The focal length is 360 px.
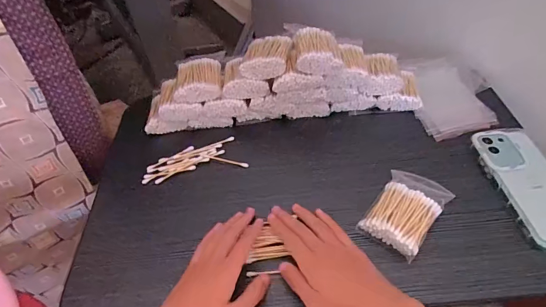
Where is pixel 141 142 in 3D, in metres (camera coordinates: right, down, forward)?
(-0.189, -0.016, 0.514)

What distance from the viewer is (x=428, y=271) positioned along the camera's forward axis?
40.1 centimetres

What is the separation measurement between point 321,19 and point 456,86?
44.4 centimetres

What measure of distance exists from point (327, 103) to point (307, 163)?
0.096m

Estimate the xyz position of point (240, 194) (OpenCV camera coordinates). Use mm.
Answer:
(-48, 60, 531)

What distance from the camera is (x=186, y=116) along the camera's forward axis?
1.696ft

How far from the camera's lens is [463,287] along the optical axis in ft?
1.244

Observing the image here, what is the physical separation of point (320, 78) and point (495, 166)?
242mm

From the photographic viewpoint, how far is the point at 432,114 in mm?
514

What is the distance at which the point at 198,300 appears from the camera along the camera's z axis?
0.344 m

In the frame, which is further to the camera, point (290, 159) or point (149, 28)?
point (149, 28)

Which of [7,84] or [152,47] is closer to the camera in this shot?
[7,84]

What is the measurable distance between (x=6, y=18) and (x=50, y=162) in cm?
20.3

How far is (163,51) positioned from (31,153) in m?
0.679

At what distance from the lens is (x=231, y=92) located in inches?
19.89

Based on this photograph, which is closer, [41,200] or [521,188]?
[521,188]

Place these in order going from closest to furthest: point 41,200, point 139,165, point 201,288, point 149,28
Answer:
point 201,288
point 139,165
point 41,200
point 149,28

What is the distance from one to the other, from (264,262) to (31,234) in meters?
0.415

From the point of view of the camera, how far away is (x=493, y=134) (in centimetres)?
46.8

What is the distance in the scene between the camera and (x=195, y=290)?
35.1 cm

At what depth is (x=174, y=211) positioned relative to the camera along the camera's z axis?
49.8cm

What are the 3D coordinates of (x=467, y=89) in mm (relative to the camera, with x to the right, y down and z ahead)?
(296, -97, 545)

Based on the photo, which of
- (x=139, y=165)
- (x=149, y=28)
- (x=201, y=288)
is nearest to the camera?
(x=201, y=288)
